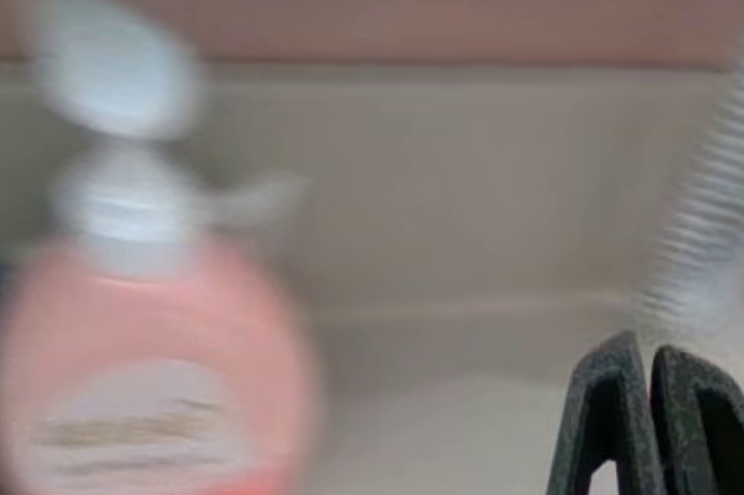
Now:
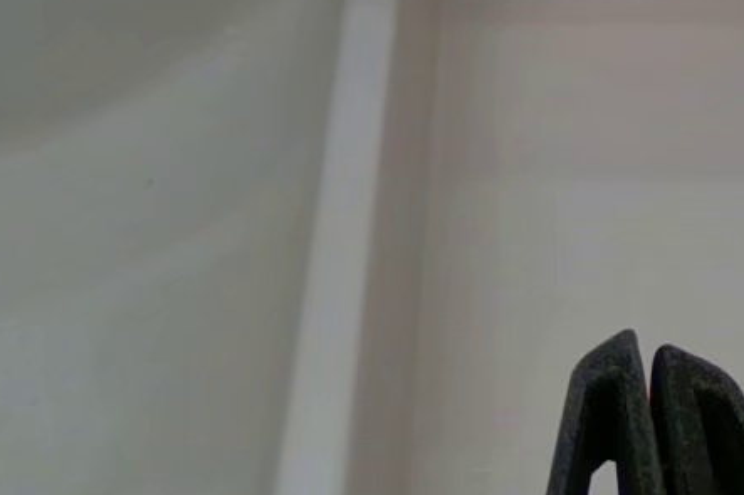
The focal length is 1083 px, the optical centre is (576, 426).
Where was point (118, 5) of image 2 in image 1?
out of view
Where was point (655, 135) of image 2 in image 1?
out of view
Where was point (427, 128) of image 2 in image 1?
out of view
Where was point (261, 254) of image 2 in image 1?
out of view
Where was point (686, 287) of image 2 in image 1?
out of view
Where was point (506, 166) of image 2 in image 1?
out of view
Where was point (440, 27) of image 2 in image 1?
out of view
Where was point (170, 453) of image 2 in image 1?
out of view
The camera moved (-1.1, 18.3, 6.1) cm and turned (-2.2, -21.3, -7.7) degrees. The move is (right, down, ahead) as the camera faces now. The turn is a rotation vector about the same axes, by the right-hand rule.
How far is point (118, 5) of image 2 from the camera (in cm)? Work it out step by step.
Match in image 1: out of view, so can't triangulate
Estimated depth ~ 37.8 cm
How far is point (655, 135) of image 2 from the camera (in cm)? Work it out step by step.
Match in image 1: out of view, so can't triangulate
Estimated depth ~ 35.9 cm
